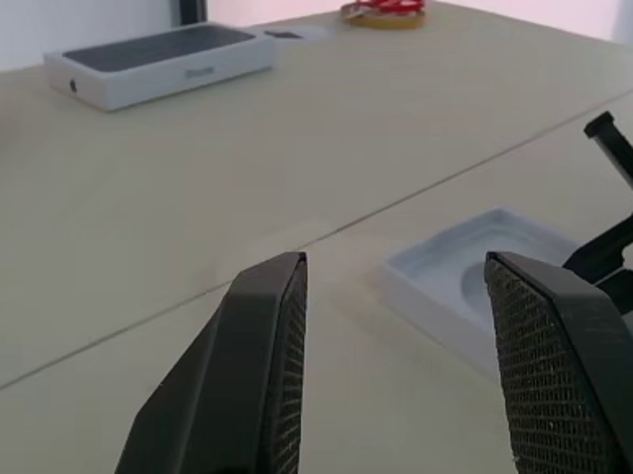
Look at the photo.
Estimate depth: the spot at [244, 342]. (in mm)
About 71 mm from the camera.
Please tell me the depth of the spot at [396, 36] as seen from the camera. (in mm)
730 mm, roughly.
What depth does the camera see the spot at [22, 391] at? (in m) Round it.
Somewhere near 0.25 m.
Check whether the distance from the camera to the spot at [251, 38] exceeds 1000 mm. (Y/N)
N.
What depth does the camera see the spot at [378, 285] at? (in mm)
That's 312 mm.
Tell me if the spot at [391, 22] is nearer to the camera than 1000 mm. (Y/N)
Y.
